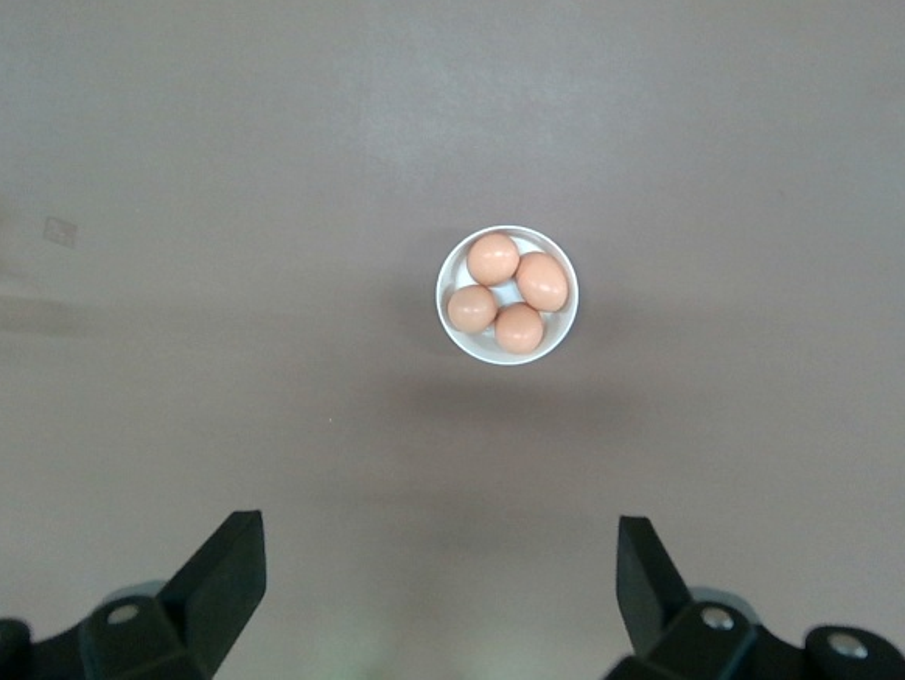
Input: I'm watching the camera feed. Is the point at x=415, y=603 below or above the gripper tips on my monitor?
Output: below
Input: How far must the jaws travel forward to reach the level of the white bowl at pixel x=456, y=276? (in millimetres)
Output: 374 millimetres
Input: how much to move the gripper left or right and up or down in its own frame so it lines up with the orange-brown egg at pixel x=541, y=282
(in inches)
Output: 2.4 inches right / 1.6 inches up
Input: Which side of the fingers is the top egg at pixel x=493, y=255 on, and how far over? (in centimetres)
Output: 2.0 centimetres right
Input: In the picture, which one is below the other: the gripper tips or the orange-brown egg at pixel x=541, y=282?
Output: the gripper tips
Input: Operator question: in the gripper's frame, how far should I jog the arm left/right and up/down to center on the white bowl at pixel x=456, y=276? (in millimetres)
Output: 12 millimetres left / 46 millimetres up
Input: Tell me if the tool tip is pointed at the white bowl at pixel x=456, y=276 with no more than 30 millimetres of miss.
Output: no
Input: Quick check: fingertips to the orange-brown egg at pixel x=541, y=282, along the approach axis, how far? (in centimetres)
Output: 34.9 centimetres
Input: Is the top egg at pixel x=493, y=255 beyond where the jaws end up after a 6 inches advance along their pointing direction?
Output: yes
